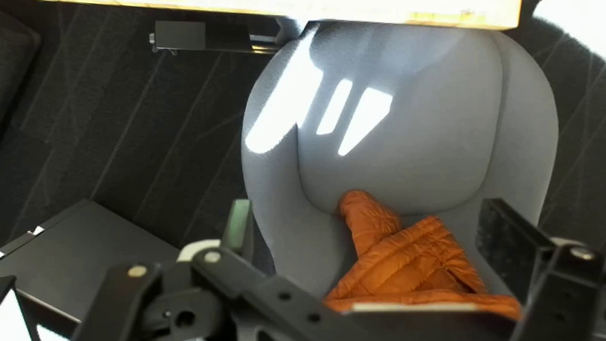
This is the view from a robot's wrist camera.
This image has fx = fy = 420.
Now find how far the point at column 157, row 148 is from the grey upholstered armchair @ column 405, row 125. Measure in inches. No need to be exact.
~30 in
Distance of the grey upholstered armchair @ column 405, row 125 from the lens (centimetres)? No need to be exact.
~95 cm
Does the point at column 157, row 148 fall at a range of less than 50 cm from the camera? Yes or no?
no
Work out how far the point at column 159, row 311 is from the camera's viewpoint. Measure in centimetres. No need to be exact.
~11 cm
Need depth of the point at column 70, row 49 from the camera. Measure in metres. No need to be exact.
~1.21 m
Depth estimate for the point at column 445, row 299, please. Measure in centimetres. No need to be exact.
~76 cm
